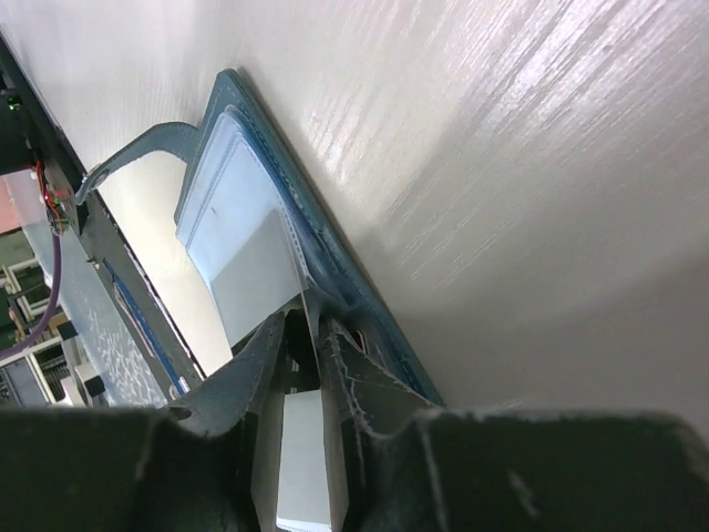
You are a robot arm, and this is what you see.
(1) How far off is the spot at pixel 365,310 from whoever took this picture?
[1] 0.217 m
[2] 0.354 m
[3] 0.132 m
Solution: [3]
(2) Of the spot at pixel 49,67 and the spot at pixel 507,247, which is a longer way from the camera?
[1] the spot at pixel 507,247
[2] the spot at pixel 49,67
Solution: [2]
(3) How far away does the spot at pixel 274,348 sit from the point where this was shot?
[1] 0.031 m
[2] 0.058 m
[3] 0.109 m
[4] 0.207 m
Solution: [3]
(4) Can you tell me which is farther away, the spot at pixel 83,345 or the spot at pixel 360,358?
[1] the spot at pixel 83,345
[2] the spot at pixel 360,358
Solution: [1]
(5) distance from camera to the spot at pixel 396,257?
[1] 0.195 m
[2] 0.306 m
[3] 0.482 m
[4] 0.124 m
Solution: [4]
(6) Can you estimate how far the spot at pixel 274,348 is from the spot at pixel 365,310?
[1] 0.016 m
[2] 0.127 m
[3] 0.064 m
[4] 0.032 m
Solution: [4]
